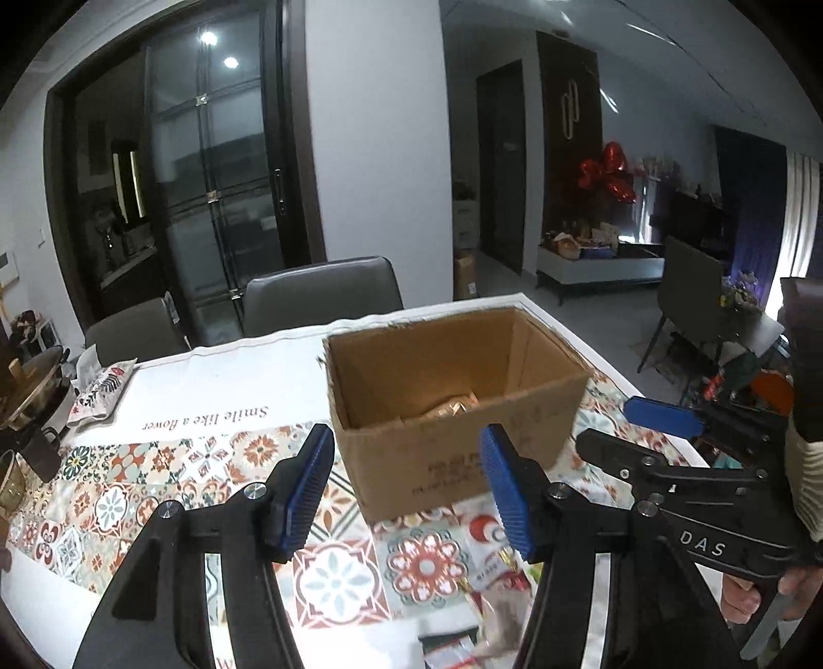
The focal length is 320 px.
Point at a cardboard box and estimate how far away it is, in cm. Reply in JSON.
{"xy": [407, 463], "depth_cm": 24.7}
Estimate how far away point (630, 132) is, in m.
1.886
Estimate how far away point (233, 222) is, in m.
1.248
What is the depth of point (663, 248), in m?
2.426
